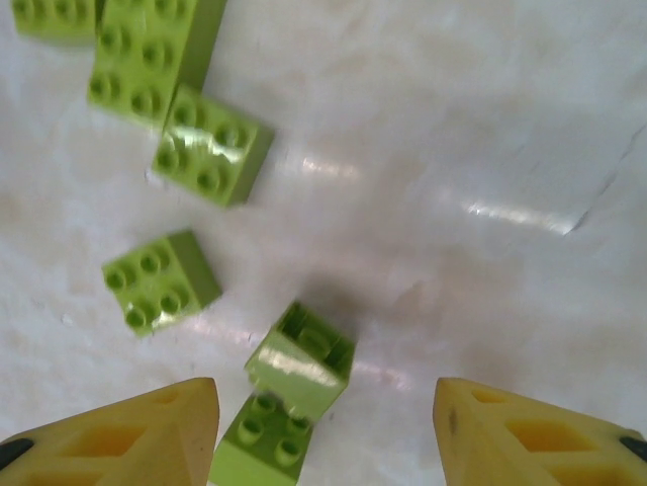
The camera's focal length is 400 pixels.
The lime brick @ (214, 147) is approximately 3 cm in width.
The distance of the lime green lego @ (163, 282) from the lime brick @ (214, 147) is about 5 cm.
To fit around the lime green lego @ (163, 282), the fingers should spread 4 cm.
